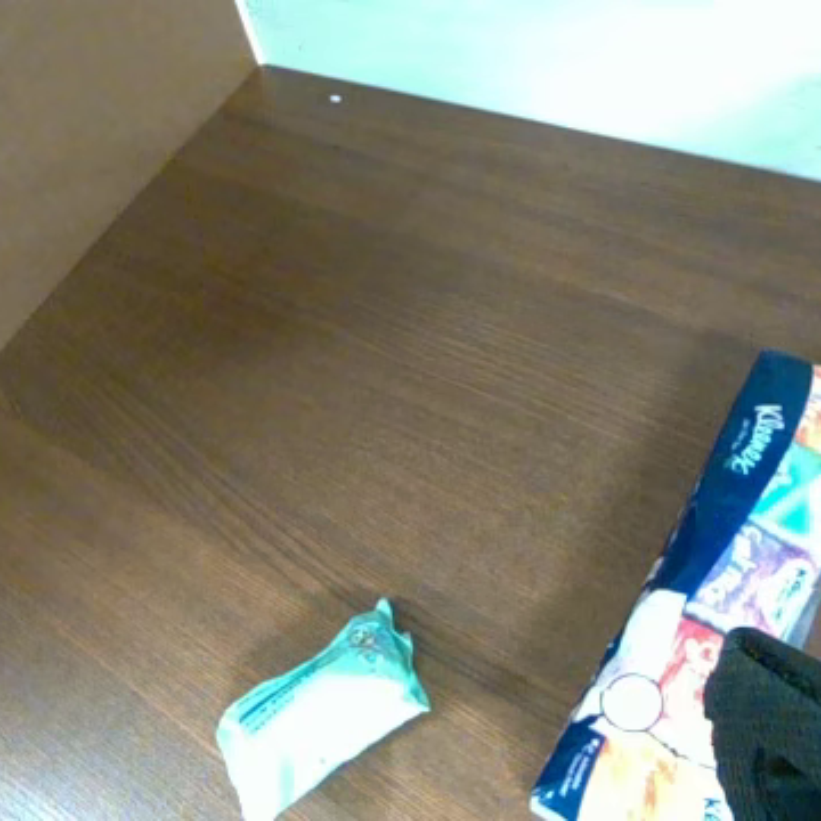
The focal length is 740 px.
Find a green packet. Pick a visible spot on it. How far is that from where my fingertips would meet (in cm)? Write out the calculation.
Where the fingertips would meet: pixel (343, 674), depth ≈ 9.5 cm
Green packet: pixel (320, 710), depth ≈ 37.2 cm
Ahead = object depth - fingertip depth = 37.2 - 9.5 = 27.7 cm
Right of the fingertips ≈ -1.4 cm
Down from the fingertips ≈ 11.6 cm
Total distance = √(ahead² + right² + down²) = √(27.7² + (-1.4)² + 11.6²) = 30.1 cm
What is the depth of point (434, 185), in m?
0.600
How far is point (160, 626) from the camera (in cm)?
46.2
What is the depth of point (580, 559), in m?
0.421
